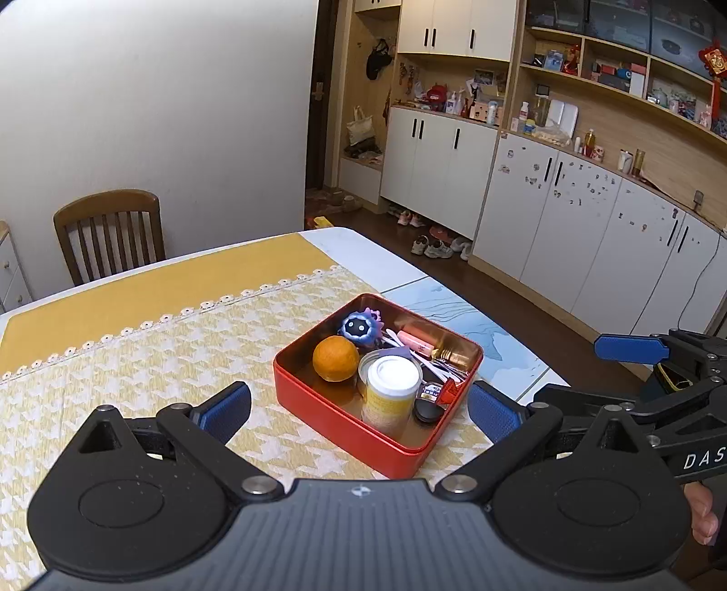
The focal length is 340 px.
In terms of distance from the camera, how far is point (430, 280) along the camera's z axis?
0.639 m

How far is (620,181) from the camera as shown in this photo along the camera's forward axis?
131.1cm

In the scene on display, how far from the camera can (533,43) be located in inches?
58.15

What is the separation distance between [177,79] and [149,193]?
43.1 cm

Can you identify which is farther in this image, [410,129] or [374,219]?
[374,219]

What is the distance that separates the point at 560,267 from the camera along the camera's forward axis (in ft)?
5.770

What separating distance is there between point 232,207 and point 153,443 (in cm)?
137.3

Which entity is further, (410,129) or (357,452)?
(410,129)

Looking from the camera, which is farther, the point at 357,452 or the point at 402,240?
the point at 402,240

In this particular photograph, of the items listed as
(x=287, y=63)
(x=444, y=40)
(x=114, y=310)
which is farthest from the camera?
(x=444, y=40)

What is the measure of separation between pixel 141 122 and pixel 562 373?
7.008 feet

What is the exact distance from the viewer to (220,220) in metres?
1.290

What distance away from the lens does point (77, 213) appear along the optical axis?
32.97 inches

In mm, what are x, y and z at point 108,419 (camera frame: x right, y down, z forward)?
(-72, 33, 74)

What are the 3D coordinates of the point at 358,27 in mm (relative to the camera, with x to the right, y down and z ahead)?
(-17, -2519, 2351)

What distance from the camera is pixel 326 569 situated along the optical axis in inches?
1.55

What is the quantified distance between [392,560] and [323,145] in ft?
11.240

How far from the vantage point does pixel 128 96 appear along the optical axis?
2.601ft

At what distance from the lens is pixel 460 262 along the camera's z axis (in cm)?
234.7

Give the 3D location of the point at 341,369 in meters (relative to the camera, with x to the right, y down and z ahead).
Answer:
(-0.020, 0.074, 0.373)

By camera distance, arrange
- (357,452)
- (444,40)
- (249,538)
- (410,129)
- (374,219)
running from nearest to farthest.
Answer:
(249,538)
(357,452)
(444,40)
(410,129)
(374,219)

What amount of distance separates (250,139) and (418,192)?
1580 millimetres

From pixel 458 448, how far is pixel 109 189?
1288mm
